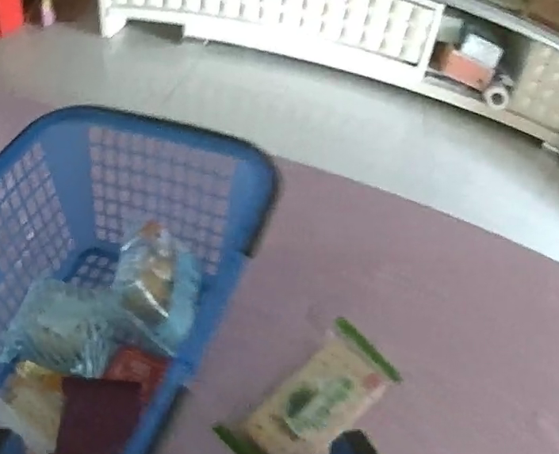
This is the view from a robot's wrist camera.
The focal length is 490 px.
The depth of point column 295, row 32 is 1.46 m.
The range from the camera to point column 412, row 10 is 1.32 m.
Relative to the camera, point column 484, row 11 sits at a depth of 1.24 m.
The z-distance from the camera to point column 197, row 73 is 1.43 m.
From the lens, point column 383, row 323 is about 0.38 m away.
